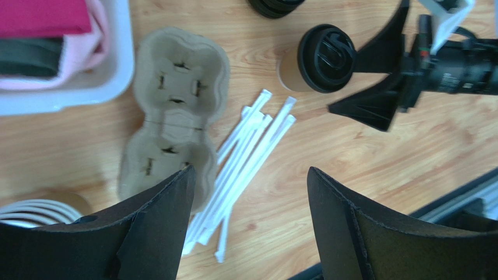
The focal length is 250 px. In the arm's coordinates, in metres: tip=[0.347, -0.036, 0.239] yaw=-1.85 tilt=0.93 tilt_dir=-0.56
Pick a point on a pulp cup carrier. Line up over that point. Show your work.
Pulp cup carrier: at (175, 110)
Spot straight below the gripper: (204, 158)
Gap right in the image ~ -0.033 m
Gap up in the image ~ 0.054 m
Image right, in the arm's axes = (cos(yaw), sin(yaw)) = (cos(-1.85), sin(-1.85)) = (-0.276, -0.961)
Image up, in the arm's axes = (-sin(yaw), cos(yaw)) = (0.961, -0.276)
Move = gap right * image right + gap up * image up = -0.033 * (-0.276, -0.961) + 0.054 * (0.961, -0.276) = (0.061, 0.017) m
Target = tip + move = (0.347, -0.036) + (0.061, 0.017) = (0.408, -0.019) m
Length of the move = sqrt(0.061**2 + 0.017**2) = 0.063 m
Already lined up (within 0.02 m)? 0.063 >= 0.02, so no
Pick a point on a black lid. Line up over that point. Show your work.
Black lid: at (325, 58)
Spot straight below the gripper: (204, 158)
Gap right in the image ~ 0.144 m
Gap up in the image ~ 0.126 m
Image right, in the arm's axes = (cos(yaw), sin(yaw)) = (cos(-1.85), sin(-1.85)) = (-0.276, -0.961)
Image up, in the arm's axes = (-sin(yaw), cos(yaw)) = (0.961, -0.276)
Move = gap right * image right + gap up * image up = 0.144 * (-0.276, -0.961) + 0.126 * (0.961, -0.276) = (0.081, -0.173) m
Target = tip + move = (0.347, -0.036) + (0.081, -0.173) = (0.428, -0.209) m
Length of the move = sqrt(0.081**2 + (-0.173)**2) = 0.191 m
Already lined up (within 0.02 m)? 0.191 >= 0.02, so no
